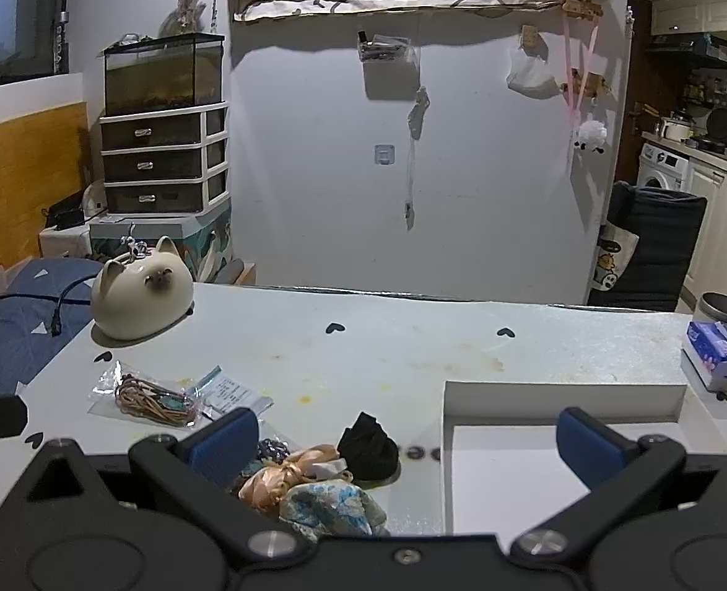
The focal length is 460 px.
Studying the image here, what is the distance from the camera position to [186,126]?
1080 millimetres

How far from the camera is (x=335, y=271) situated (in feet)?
4.749

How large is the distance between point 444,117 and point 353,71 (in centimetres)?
28.5

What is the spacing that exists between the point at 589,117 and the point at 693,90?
99.01 inches

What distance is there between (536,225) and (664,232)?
48.1cm

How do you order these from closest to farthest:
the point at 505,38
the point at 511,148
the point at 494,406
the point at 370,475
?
the point at 370,475, the point at 494,406, the point at 505,38, the point at 511,148

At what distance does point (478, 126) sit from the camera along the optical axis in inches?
47.12

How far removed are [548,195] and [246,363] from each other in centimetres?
102.7

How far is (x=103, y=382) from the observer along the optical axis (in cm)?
55.2

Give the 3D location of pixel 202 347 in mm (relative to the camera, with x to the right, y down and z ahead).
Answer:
(-234, 75, 638)

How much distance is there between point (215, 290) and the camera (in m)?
0.798

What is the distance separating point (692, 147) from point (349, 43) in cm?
229.0

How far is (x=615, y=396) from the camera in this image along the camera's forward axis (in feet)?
1.573

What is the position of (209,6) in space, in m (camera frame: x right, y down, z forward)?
(-0.478, -0.846, 1.115)

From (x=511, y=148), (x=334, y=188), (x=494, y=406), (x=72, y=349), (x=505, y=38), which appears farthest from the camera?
(x=334, y=188)

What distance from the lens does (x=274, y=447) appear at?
1.498 feet

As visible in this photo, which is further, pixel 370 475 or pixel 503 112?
pixel 503 112

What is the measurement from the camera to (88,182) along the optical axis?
1.367 meters

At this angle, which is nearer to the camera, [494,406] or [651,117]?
[494,406]

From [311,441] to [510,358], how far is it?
0.304 meters

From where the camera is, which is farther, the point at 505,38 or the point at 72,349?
the point at 505,38

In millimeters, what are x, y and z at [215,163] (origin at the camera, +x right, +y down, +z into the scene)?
(-425, -370, 1228)

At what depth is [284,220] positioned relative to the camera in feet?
4.604
